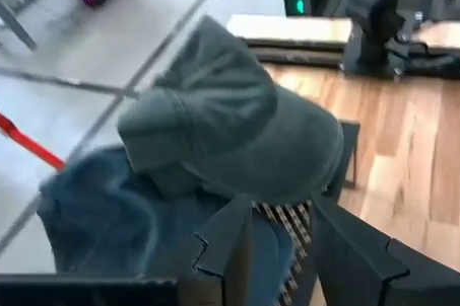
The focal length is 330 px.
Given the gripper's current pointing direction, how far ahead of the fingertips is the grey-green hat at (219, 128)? 203mm
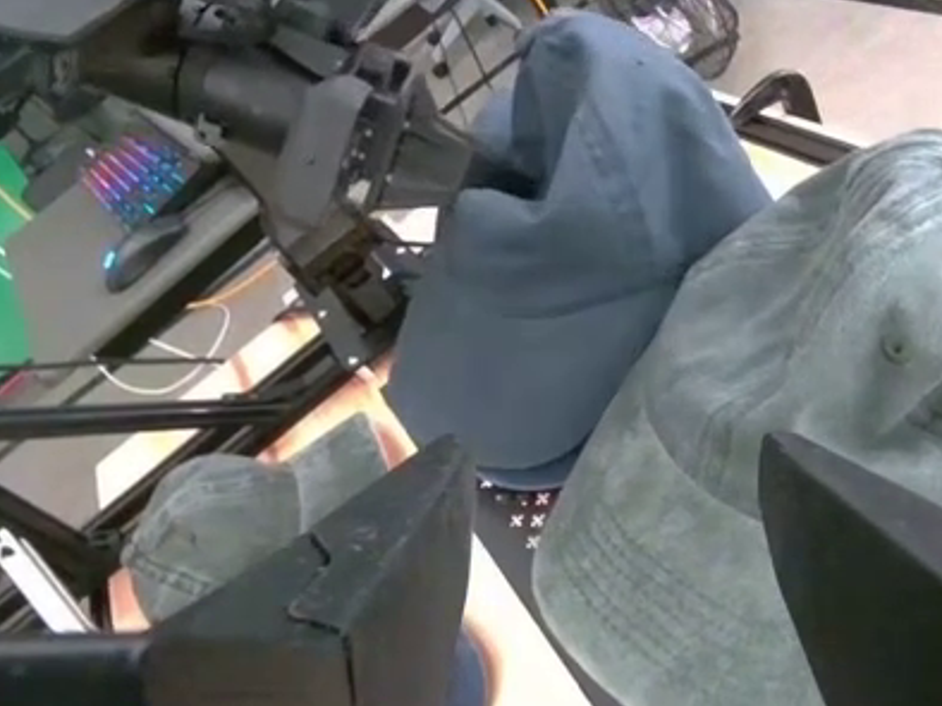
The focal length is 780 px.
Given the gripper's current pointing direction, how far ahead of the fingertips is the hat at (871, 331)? 115mm
